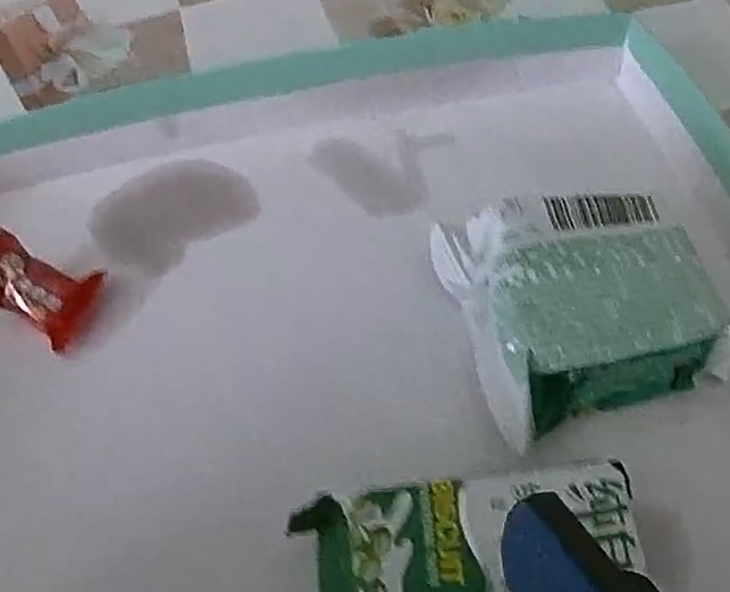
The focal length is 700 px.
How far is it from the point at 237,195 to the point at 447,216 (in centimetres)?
6.9

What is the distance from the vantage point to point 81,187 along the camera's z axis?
0.232m

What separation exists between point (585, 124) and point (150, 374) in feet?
0.562

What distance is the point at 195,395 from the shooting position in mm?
185

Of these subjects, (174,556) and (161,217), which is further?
(161,217)

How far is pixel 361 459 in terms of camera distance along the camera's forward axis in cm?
17.4

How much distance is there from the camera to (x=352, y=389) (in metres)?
0.185

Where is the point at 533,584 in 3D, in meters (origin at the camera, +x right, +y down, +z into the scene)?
(0.027, 0.042, 0.097)

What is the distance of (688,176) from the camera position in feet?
0.717

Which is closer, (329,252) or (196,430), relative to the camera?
(196,430)

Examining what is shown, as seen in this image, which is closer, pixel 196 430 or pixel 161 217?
pixel 196 430

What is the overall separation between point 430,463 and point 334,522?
0.115ft

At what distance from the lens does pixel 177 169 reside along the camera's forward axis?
234mm

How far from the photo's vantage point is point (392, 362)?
189mm

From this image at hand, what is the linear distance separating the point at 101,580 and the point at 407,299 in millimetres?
113

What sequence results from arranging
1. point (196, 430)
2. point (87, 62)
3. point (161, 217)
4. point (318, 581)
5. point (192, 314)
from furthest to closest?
point (87, 62) → point (161, 217) → point (192, 314) → point (196, 430) → point (318, 581)

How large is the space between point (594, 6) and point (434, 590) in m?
0.257

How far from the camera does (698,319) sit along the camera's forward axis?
16.0 centimetres

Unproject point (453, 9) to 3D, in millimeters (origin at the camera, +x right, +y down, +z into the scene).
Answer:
(43, -123, 285)

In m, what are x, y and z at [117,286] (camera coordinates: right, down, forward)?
(-0.076, -0.003, 0.207)

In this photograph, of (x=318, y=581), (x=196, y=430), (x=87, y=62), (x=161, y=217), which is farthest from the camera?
(x=87, y=62)

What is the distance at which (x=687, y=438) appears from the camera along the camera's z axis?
171 mm
